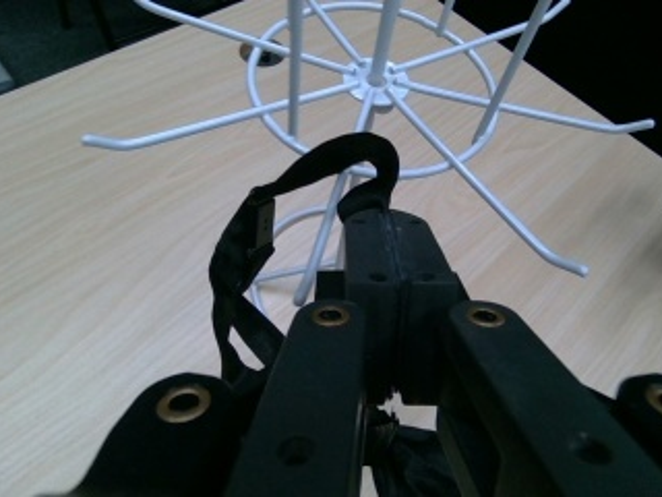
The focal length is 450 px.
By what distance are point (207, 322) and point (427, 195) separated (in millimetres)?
220

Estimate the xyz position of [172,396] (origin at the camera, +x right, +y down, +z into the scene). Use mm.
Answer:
(-22, 20, 63)

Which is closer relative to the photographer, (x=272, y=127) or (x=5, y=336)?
(x=272, y=127)

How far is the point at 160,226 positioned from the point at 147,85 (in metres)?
0.166

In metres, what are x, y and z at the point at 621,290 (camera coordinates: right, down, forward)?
(0.256, 0.037, 0.382)

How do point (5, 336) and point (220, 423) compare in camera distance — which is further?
point (5, 336)

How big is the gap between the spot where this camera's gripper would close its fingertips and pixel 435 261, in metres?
0.018

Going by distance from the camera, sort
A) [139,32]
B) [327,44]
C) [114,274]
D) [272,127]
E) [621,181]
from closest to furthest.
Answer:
[272,127] → [114,274] → [621,181] → [327,44] → [139,32]

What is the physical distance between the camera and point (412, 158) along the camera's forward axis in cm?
43.4

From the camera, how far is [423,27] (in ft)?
1.774

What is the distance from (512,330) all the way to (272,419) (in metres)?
0.042

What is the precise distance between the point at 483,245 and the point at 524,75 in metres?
0.256

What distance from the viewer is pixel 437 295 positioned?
8.6 cm

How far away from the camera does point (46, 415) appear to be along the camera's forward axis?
0.962 feet

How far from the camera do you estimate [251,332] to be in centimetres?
14.1

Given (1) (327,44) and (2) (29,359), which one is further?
(1) (327,44)

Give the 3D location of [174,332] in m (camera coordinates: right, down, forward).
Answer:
(-0.112, 0.060, 0.327)

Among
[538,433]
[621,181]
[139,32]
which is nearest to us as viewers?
[538,433]

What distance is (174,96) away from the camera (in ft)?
1.452

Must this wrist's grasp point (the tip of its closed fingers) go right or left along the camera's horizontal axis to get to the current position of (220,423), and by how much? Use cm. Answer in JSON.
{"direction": "left", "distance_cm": 2.9}

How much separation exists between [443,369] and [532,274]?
0.333 metres

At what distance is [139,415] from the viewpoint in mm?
60

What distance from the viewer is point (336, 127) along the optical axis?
0.444m

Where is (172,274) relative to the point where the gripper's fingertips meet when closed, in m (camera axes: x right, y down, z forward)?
(-0.136, 0.018, 0.238)

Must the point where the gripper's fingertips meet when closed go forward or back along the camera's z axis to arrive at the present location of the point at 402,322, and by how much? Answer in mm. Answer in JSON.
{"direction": "back", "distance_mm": 22}

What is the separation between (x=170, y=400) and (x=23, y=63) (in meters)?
1.749

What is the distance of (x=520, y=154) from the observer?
0.453 metres
